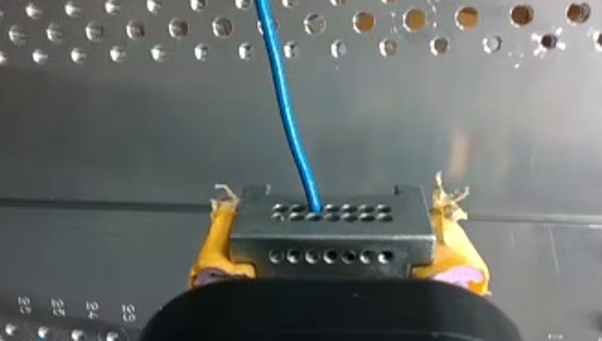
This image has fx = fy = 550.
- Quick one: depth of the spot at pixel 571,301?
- 222 mm
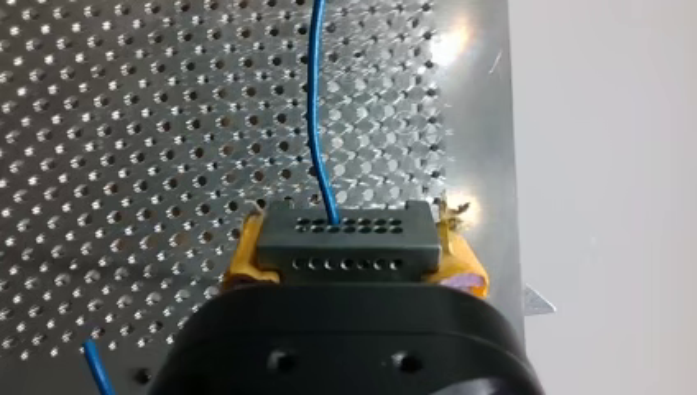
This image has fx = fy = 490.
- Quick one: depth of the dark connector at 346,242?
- 116 mm
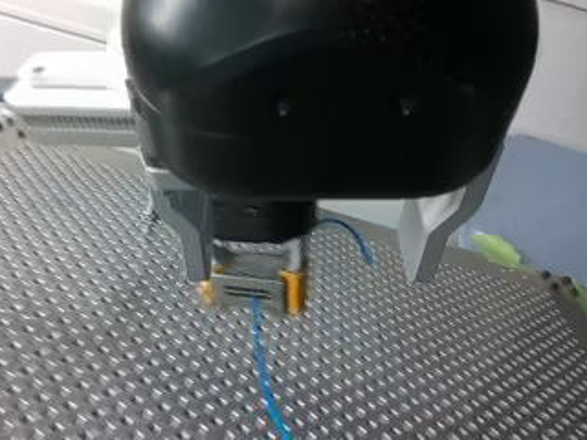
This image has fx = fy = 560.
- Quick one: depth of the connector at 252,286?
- 338 mm
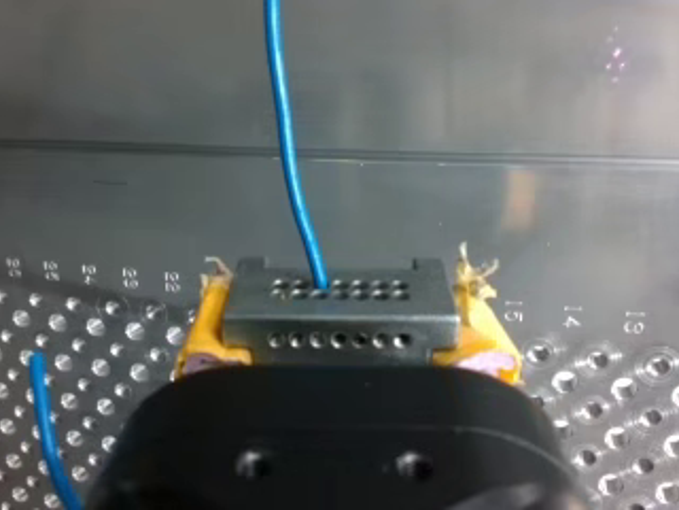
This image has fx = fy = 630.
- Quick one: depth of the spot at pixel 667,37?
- 195 mm
